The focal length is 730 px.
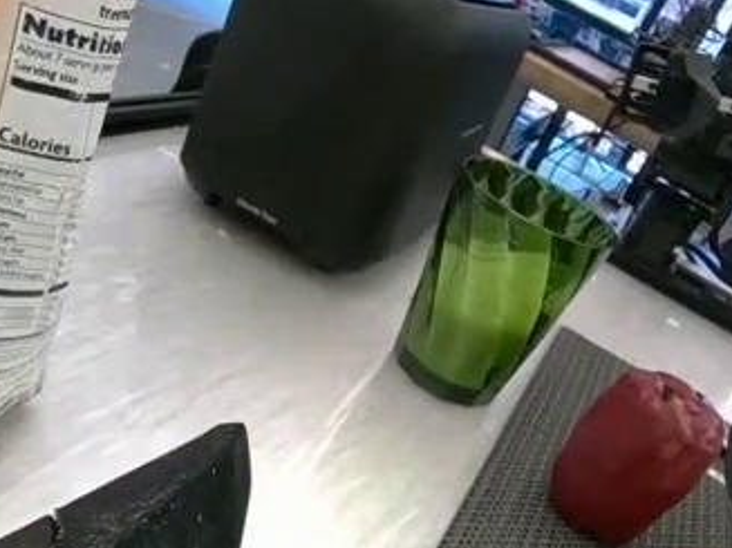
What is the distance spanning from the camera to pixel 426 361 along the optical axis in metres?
0.396

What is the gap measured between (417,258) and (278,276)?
0.136 m

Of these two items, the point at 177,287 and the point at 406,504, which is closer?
the point at 406,504

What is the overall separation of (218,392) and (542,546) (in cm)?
16.7

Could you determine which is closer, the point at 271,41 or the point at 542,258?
the point at 542,258

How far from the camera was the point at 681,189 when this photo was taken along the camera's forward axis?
0.665 meters

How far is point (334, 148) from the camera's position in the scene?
0.422 metres

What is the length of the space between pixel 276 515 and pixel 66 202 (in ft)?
0.480

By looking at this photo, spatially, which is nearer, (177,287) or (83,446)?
(83,446)

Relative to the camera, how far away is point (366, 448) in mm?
340

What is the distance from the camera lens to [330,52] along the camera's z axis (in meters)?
0.405

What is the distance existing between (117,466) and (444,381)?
0.183 m

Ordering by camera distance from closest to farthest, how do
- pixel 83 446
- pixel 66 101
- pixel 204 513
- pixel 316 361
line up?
pixel 204 513 → pixel 66 101 → pixel 83 446 → pixel 316 361

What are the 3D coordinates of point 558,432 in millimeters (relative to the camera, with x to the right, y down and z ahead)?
(114, 94, 415)

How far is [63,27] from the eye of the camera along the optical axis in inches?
7.05

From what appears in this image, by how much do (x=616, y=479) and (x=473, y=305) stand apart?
11.1 centimetres

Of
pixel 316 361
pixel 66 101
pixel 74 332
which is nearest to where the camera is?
pixel 66 101

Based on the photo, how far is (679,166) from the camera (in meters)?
0.649

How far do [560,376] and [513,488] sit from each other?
0.139 metres

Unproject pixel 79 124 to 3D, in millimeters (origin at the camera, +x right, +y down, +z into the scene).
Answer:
(-73, -38, 196)

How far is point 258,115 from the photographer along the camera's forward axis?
0.432m

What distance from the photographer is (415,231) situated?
512 mm

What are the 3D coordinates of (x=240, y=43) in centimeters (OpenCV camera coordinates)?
(-6.9, -12.8, 42.2)
